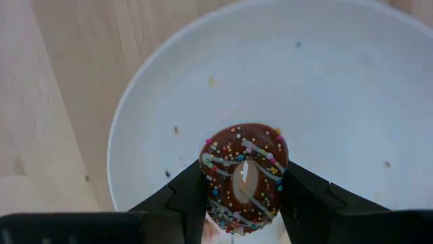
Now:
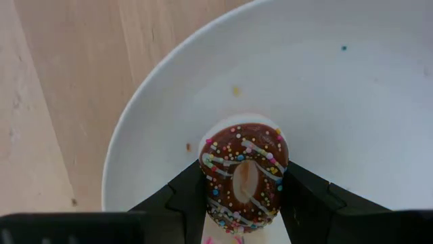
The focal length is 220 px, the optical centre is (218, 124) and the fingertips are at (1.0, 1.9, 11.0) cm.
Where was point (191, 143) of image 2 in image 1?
[178, 126]
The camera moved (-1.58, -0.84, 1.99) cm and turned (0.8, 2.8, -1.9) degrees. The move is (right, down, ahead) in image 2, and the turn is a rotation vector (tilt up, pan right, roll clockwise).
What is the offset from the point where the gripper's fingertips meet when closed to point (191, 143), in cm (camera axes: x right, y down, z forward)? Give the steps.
Same point in image 1: (178, 126)
Lens distortion: small
Corrected for the turn = (178, 126) rotated by (-0.8, -2.8, 1.9) degrees = (167, 128)
Disparity in x = 167 - 191 = -24 px
Pixels from centre = 167 - 218 = -51 px
Depth = (focal length * move right - pixels from centre * move ahead) / disparity = (220 * (-1.58) - (-51) * 1.99) / (-24) = (-347.6 - (-101.49)) / (-24) = -246.11 / (-24) = 10.3 cm
Right of the camera = (x - centre x) * depth / focal length = (191 - 218) * 10.3 / 220 = -1.3 cm
Down from the camera = (y - centre y) * depth / focal length = (143 - 124) * 10.3 / 220 = 0.9 cm
From the fingertips = (right, down, depth) - fingertips = (-1.3, 0.9, 10.3) - (1.0, 1.9, 11.0) = (-2.3, -1.0, -0.7) cm
Between the fingers? maybe
